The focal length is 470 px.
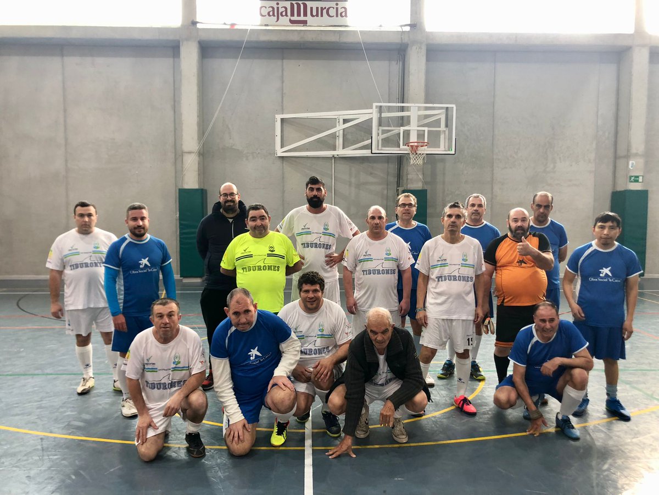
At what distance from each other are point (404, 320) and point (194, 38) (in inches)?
370

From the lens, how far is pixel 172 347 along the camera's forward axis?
3.93 meters

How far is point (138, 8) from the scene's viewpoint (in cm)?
1183

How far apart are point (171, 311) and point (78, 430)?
1.59m

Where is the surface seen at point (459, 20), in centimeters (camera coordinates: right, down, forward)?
(330, -574, 1198)

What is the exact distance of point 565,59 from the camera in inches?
479

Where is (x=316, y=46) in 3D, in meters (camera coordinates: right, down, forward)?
(-0.33, -4.96, 11.70)

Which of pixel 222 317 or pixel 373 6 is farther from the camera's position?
pixel 373 6

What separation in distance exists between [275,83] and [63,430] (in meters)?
9.64

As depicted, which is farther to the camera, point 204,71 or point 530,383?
point 204,71

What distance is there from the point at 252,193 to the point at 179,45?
4036 millimetres

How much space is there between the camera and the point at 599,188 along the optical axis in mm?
12328

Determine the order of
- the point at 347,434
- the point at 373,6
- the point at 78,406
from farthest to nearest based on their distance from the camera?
the point at 373,6, the point at 78,406, the point at 347,434

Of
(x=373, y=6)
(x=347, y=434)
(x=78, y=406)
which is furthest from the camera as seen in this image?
(x=373, y=6)

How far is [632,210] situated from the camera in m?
11.9

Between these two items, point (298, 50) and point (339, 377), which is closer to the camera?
point (339, 377)

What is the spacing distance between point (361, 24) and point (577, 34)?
5.34 metres

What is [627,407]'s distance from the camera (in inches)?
189

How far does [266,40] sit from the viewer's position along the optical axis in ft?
37.7

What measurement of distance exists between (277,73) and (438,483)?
10651mm

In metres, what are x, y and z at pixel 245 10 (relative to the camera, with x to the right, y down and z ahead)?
(-2.08, -5.90, 11.80)

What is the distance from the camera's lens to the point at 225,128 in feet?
39.3

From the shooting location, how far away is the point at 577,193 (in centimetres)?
1230
